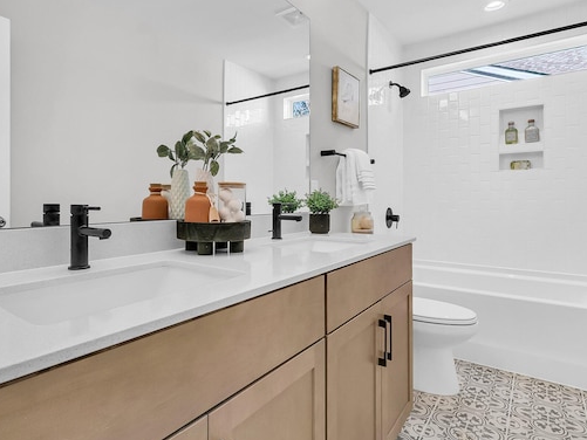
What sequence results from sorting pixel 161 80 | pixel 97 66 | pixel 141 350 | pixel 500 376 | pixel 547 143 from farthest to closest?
pixel 547 143 → pixel 500 376 → pixel 161 80 → pixel 97 66 → pixel 141 350

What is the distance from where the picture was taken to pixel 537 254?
3.22 metres

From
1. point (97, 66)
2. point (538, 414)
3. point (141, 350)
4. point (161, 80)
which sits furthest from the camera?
point (538, 414)

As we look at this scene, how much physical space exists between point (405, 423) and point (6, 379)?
1.90 metres

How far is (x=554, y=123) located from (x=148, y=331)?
3.55m

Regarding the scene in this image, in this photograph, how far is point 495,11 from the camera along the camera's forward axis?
3.04 metres

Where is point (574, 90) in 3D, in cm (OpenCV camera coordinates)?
(212, -98, 307)

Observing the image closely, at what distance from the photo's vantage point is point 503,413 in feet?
6.52

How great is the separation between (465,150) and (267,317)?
126 inches

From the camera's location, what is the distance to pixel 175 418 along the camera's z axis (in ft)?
1.91

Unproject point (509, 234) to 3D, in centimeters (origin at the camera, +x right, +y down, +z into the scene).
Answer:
(178, 12, 333)

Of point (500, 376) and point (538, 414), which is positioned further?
point (500, 376)

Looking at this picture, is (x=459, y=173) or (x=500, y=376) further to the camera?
(x=459, y=173)

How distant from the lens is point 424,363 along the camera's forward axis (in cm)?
222

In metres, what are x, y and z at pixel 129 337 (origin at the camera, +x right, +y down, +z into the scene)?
(-0.23, 0.16, 0.51)

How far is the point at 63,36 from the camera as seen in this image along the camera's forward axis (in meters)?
0.98

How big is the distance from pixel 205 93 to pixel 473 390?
2119 mm

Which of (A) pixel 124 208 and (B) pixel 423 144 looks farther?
(B) pixel 423 144

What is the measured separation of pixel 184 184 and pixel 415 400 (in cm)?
170

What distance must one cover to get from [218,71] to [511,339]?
2316mm

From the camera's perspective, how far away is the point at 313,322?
981mm

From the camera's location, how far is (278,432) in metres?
0.85

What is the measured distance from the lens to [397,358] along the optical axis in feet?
5.24
